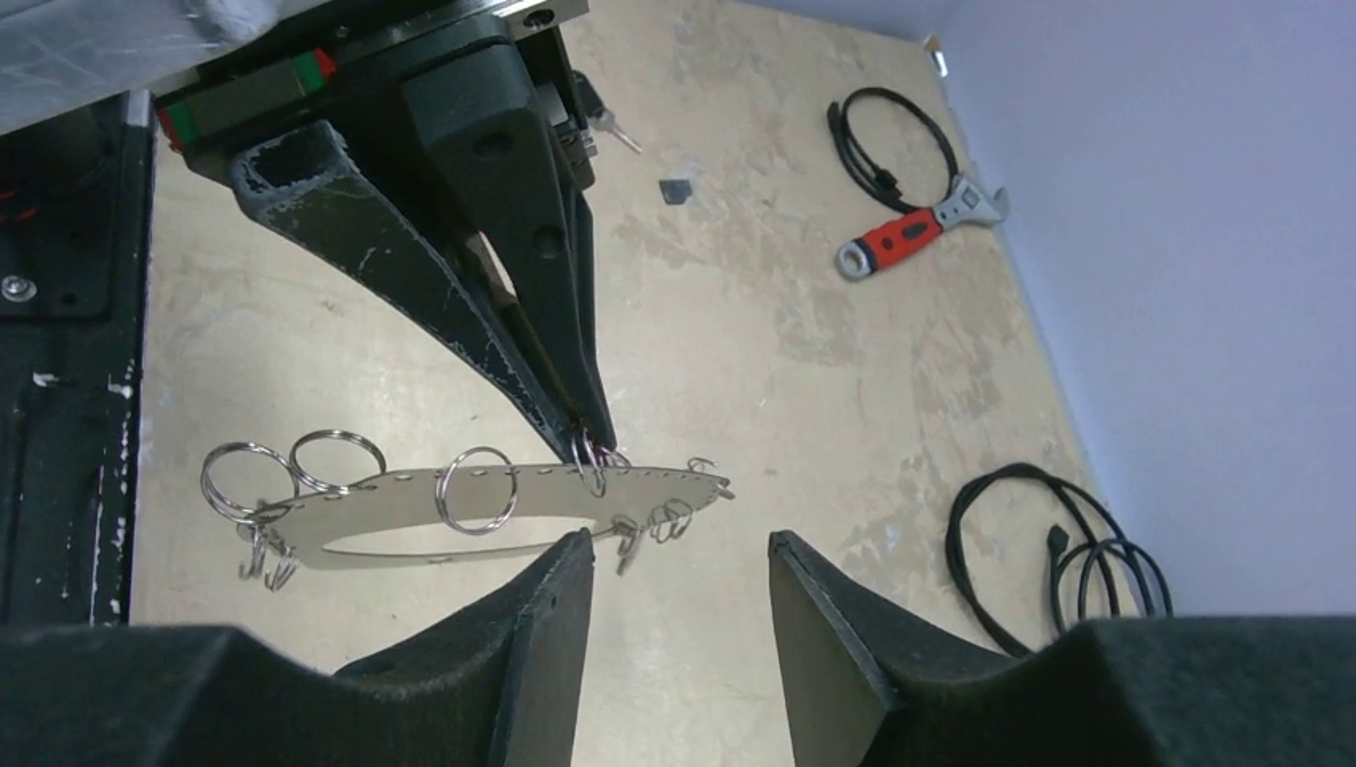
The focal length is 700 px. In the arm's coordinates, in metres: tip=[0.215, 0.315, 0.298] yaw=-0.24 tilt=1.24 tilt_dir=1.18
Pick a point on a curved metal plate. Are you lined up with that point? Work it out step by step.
Curved metal plate: at (387, 504)
Going straight down, the gripper lands at: (485, 618)
Offset right in the picture ≈ -0.059 m
Offset up in the picture ≈ 0.010 m
Picture right, in the arm's axes = (cos(yaw), sin(yaw)) = (cos(-0.24), sin(-0.24)) = (0.971, -0.238)
Picture up, in the arm's axes = (-sin(yaw), cos(yaw)) = (0.238, 0.971)
Move = offset right × picture right + offset up × picture up = -0.059 × (0.971, -0.238) + 0.010 × (0.238, 0.971) = (-0.055, 0.024) m
Goal = tip + move = (0.215, 0.315) + (-0.055, 0.024) = (0.160, 0.339) m
Distance to move = √((-0.055)² + 0.024²) = 0.060 m
Lined up (within 0.02 m)? 0.060 ≥ 0.02, so no
